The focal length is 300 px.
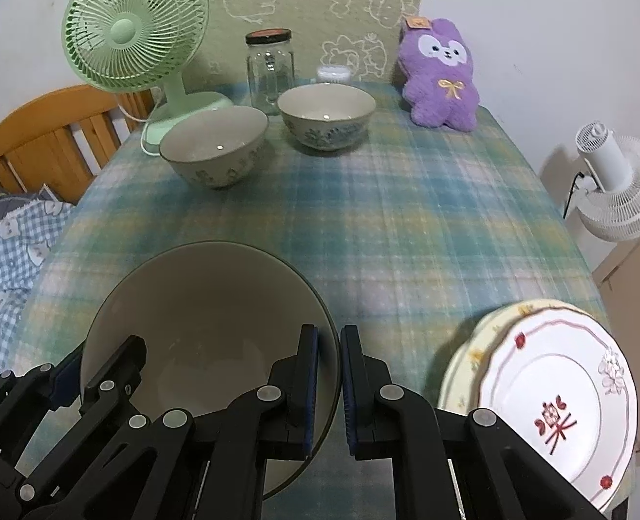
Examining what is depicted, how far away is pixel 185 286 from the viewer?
151mm

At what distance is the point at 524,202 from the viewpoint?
1.087 feet

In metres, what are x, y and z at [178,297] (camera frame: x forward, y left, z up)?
(0.151, 0.078, -0.020)

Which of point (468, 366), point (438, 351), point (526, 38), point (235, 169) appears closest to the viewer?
point (468, 366)

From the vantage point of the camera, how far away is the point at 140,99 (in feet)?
1.612

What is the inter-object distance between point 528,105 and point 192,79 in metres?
0.747

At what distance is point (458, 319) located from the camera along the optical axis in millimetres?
236

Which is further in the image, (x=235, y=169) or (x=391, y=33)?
(x=391, y=33)

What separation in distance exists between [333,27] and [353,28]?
36 millimetres

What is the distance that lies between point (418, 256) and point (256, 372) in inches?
7.50

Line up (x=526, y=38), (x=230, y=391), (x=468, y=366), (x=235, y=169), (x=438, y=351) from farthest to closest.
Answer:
(x=526, y=38)
(x=235, y=169)
(x=438, y=351)
(x=468, y=366)
(x=230, y=391)

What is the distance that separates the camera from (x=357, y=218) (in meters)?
0.307

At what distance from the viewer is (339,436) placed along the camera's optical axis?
0.606 feet

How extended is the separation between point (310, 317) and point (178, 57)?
388 mm

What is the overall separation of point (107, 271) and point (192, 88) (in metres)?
0.458

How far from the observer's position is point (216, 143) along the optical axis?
0.338 metres

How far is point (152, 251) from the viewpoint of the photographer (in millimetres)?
284

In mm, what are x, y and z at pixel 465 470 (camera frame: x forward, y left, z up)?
(54, -35, -52)

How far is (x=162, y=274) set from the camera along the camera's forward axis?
14.5cm

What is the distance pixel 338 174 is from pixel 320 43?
32.0cm

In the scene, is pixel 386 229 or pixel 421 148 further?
pixel 421 148

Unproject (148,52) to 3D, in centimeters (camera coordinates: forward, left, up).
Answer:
(26.5, 21.9, 26.0)

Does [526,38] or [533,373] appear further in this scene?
[526,38]
